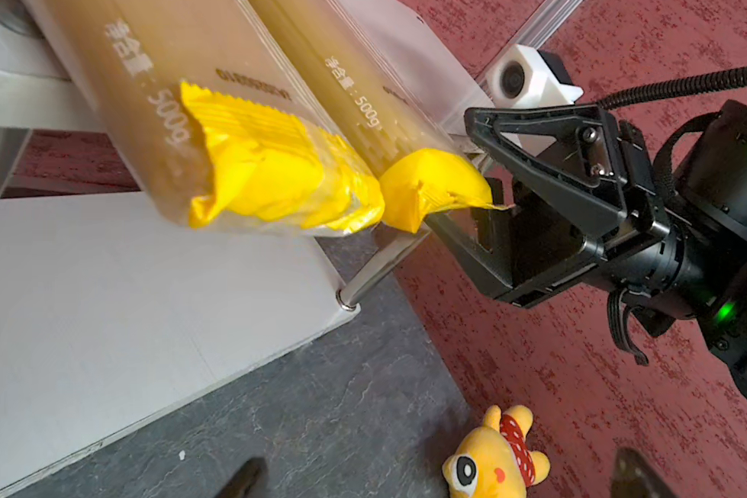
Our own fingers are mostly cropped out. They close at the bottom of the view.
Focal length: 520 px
does the tool need to go right to center on the glossy yellow spaghetti pack at (230, 143)
[A] Yes [B] No
Answer:
[B] No
Along the approach direction, how far must the gripper still advance to reach the glossy yellow spaghetti pack at (230, 143)?
[A] 0.3 inches [B] 0.2 inches [C] 0.7 inches [D] 1.3 inches
Answer:
[D] 1.3 inches
For the tool to point directly at the glossy yellow spaghetti pack at (230, 143), does it move up or down in the camera picture?
[A] up [B] down
Answer:
[A] up
